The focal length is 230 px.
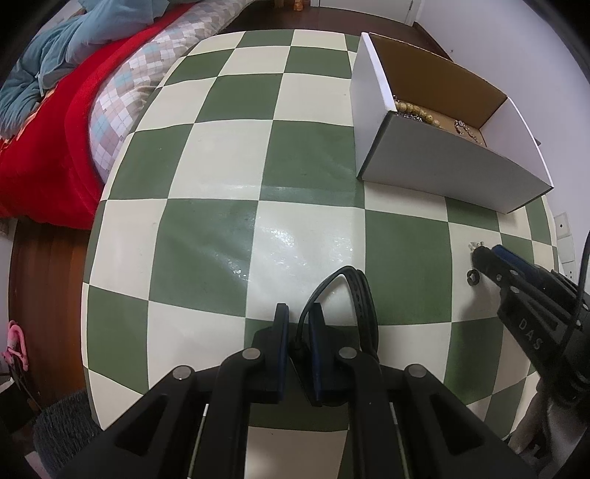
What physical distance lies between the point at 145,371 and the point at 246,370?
12.6 cm

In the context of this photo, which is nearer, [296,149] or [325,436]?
[325,436]

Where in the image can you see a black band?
(360, 295)

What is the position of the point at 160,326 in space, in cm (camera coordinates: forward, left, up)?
(13.3, 9.7, -5.5)

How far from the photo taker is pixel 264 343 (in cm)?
8.3

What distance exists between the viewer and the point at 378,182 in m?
0.159

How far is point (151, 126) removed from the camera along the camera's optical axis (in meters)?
0.172

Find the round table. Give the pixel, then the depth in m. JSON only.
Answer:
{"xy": [207, 155], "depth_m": 0.163}

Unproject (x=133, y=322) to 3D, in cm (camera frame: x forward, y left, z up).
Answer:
(13.2, 12.4, -5.5)

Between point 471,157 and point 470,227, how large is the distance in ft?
0.246

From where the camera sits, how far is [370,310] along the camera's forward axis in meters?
0.129

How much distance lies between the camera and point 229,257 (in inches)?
5.72

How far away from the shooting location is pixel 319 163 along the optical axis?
16.2 centimetres

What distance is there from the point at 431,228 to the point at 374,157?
7.4 centimetres

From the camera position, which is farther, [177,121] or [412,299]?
[177,121]

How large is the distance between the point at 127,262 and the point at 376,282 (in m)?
0.188

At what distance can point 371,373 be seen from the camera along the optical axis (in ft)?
0.203

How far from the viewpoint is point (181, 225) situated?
14.9 centimetres

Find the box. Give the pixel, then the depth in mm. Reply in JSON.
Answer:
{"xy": [443, 162], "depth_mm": 118}

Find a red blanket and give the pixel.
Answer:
(41, 147)

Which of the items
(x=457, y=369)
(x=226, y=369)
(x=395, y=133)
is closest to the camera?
(x=226, y=369)
